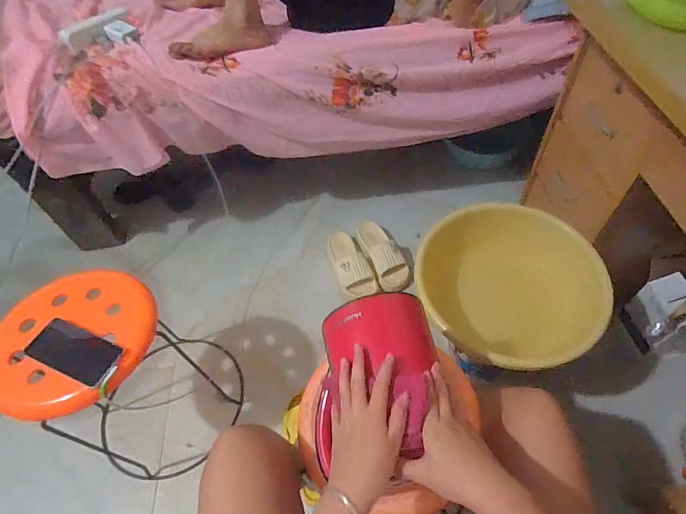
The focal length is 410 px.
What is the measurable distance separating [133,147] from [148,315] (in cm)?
50.9

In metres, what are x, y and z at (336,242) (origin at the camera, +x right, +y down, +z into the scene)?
(-0.015, -0.045, 1.298)

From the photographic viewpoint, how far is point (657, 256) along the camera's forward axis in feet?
3.085

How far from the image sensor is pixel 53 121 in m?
0.997

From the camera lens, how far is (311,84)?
1.025 m

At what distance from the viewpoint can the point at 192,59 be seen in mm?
1010

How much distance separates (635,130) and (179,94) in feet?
3.276

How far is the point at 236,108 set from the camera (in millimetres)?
1082

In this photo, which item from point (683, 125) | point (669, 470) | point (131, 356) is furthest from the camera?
point (669, 470)

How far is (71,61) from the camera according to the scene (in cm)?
100.2

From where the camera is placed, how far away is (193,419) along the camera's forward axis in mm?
1088

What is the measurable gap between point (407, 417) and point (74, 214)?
1.313 metres

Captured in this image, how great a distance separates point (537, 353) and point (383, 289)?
476mm

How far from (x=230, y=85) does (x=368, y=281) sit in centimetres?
63.2

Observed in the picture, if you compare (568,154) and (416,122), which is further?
(416,122)

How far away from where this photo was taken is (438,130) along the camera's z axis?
113.0 centimetres

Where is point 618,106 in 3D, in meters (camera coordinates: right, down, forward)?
(0.524, -0.287, 0.723)

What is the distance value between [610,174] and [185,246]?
47.99 inches

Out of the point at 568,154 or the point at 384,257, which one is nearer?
the point at 568,154

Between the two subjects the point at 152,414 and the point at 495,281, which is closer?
the point at 495,281

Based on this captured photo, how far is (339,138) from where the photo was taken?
1.174m

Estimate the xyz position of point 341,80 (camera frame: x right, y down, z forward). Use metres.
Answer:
(0.001, -0.436, 1.009)

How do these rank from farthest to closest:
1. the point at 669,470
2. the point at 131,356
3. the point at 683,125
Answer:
the point at 669,470 > the point at 131,356 > the point at 683,125
